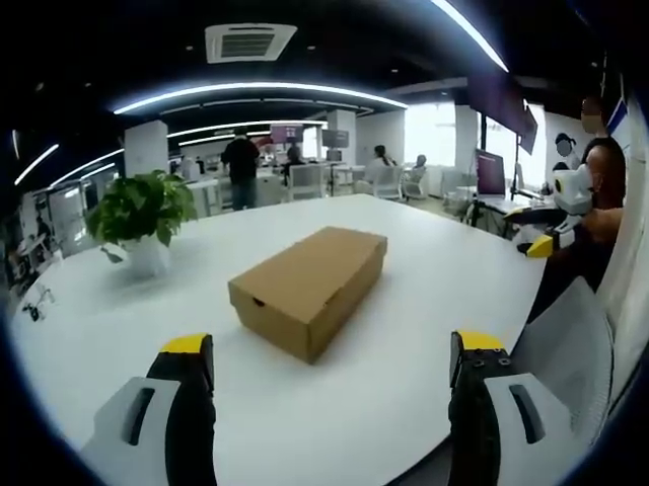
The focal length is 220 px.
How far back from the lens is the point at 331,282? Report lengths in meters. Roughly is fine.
Around 0.3 m
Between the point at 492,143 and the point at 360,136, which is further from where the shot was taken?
The point at 360,136
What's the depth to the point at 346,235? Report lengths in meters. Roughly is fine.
Around 0.5 m
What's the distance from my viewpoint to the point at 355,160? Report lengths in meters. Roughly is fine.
Around 6.7 m
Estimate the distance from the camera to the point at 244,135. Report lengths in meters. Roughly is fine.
Around 2.5 m
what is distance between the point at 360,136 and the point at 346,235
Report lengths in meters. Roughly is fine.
Around 7.1 m
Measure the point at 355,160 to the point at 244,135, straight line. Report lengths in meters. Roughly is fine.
Around 4.8 m
